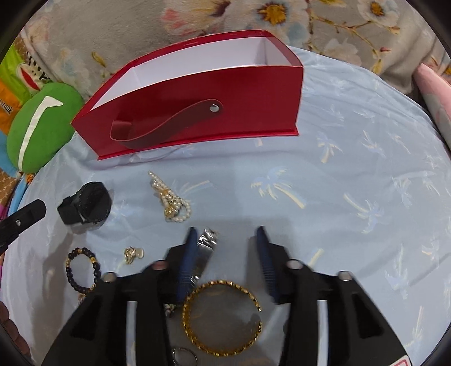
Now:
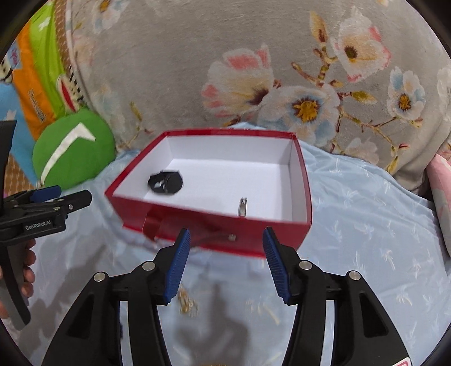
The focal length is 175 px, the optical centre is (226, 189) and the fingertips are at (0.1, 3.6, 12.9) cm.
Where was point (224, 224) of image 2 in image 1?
[202, 86]
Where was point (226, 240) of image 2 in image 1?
[208, 113]
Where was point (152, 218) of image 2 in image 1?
[122, 121]
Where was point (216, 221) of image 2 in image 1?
[191, 85]
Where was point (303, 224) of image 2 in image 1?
[293, 67]
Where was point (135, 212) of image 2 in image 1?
[103, 128]
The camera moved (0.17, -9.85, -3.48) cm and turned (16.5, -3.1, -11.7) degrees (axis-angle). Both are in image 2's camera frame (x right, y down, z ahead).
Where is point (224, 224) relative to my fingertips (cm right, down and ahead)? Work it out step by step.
Same point in image 1: (202, 86)
Lens distortion: too large to triangulate
Estimated depth: about 21.2 cm
Right of the camera = (x - centre x) * depth / focal length = (224 - 226) * 21.2 / 175 = -0.2 cm
Down from the camera = (y - centre y) * depth / focal length = (224 - 189) * 21.2 / 175 = 4.2 cm
Offset = (right, down, depth) - fingertips = (-0.2, 4.2, 21.2) - (0.1, 3.6, 12.9) = (-0.3, 0.6, 8.3) cm
Between the fingers? no
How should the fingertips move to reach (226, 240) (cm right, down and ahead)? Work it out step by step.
Same point in image 1: (208, 113)
Lens distortion: small
With the camera's turn undone = (208, 113) rotated by (-16.5, 3.1, 11.7) degrees = (228, 166)
Disparity in y = 166 - 240 = -74 px
Pixels from centre = 166 - 189 = -23 px
Depth = (focal length * move down - pixels from centre * move ahead) / disparity = (175 * (-9.85) - (-23) * (-3.48)) / (-74) = (-1723.75 - 80.04) / (-74) = -1803.79 / (-74) = 24.4 cm
Right of the camera: about -0.1 cm
Down from the camera: about 7.2 cm
Offset = (right, down, depth) - fingertips = (-0.1, 7.2, 24.4) - (0.1, 3.6, 12.9) = (-0.2, 3.6, 11.5) cm
Between the fingers? no
